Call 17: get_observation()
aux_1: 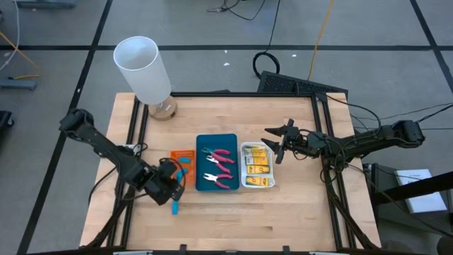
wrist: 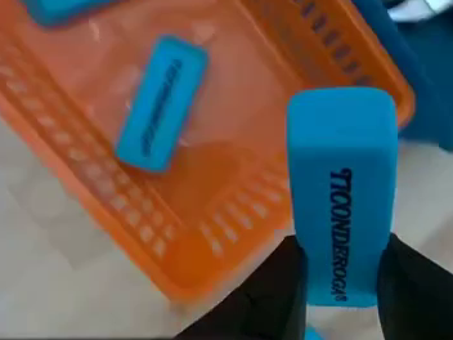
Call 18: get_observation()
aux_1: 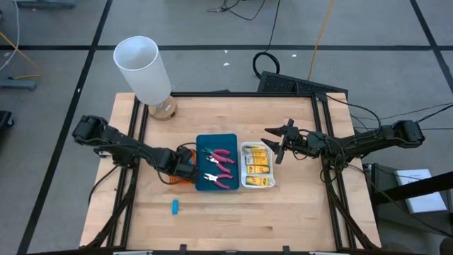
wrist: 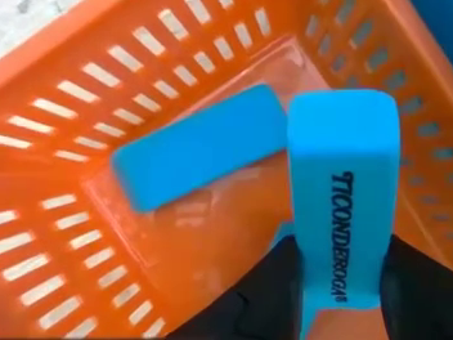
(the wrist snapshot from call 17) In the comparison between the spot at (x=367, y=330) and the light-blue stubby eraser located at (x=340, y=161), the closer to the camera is the light-blue stubby eraser located at (x=340, y=161).
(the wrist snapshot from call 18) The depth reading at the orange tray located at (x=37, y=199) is 126 millimeters.
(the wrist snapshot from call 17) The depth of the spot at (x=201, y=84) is 195 millimeters.
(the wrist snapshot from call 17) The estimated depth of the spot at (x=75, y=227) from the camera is 192 millimeters.
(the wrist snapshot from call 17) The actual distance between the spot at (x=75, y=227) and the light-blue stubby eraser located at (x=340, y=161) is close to 150 millimeters.
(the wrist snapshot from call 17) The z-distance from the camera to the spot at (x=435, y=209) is 214 millimeters.
